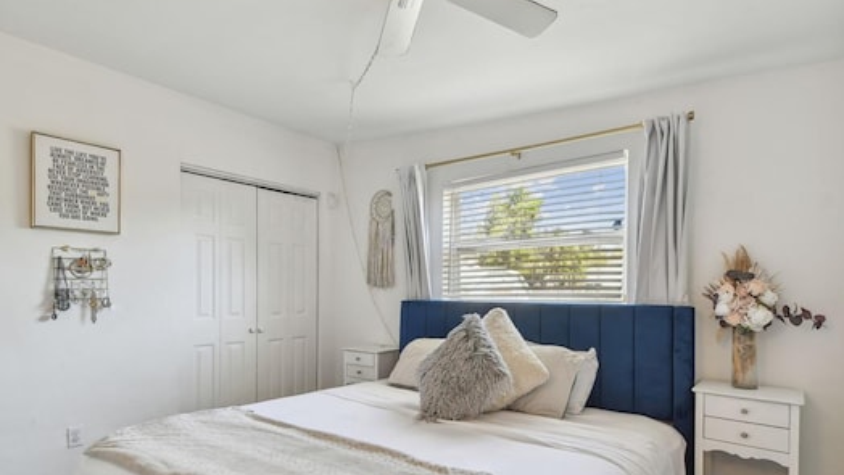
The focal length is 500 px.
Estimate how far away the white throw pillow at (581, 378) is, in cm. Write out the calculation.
Edges: (589, 349), (578, 414)
True size ≈ 36.0 cm
Size in pixels = √((589 − 578)² + (414 − 349)²) = 66 px
Depth = focal length × true size ÷ size in pixels = 500 × 36.0 ÷ 66 = 272.7 cm
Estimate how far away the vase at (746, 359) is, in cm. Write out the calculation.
Edges: (745, 329), (744, 389)
True size ≈ 30.8 cm
Size in pixels = √((745 − 744)² + (389 − 329)²) = 60 px
Depth = focal length × true size ÷ size in pixels = 500 × 30.8 ÷ 60 = 256.7 cm
